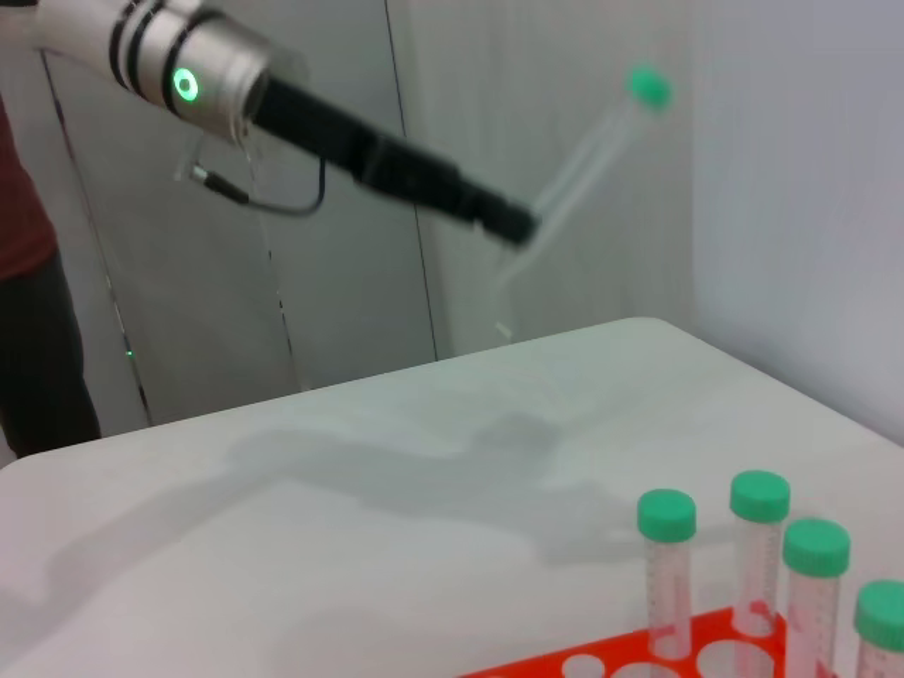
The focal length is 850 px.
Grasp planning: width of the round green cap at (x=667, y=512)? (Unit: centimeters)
Around 2.5 cm, I'd say.
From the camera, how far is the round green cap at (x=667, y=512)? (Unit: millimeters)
The depth is 381 mm.
